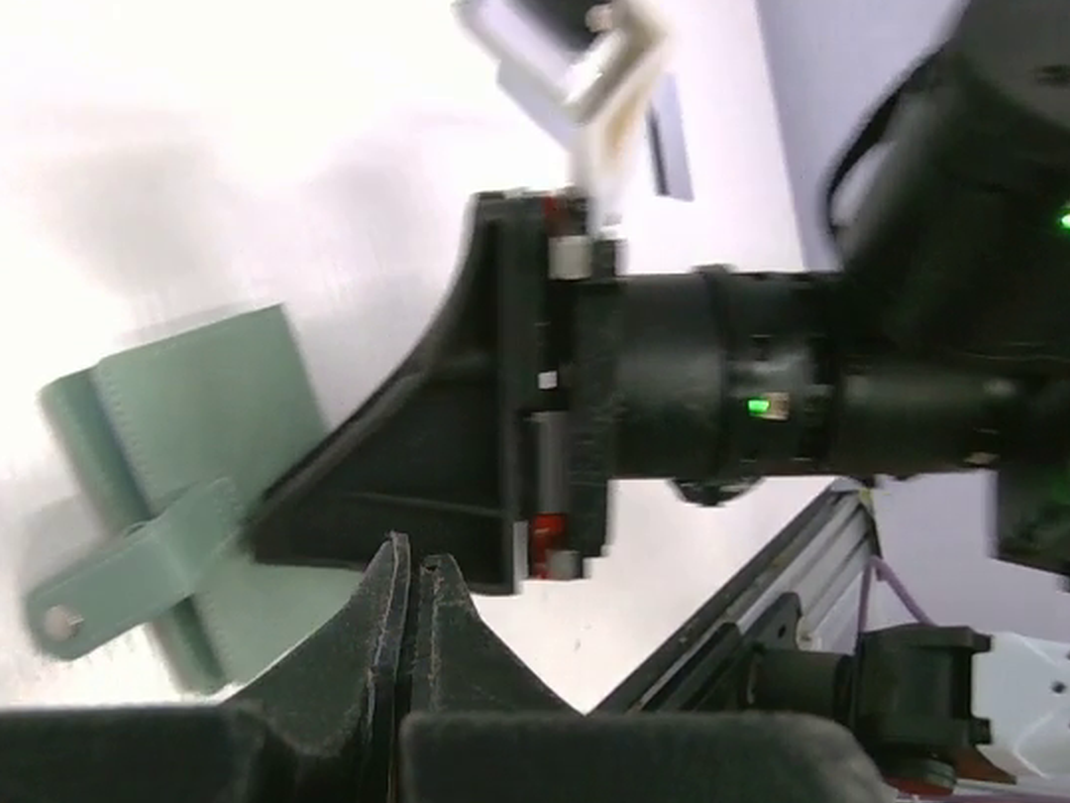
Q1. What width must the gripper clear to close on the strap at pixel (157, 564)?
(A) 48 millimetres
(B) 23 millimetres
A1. (B)

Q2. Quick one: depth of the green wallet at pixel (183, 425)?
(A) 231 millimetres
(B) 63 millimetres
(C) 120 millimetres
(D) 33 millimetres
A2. (A)

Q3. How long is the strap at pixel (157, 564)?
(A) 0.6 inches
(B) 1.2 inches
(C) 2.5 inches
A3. (C)

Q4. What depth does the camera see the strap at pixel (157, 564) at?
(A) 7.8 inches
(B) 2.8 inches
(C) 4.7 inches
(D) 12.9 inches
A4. (A)

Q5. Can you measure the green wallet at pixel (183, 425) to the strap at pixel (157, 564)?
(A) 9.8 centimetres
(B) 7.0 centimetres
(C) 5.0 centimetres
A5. (C)

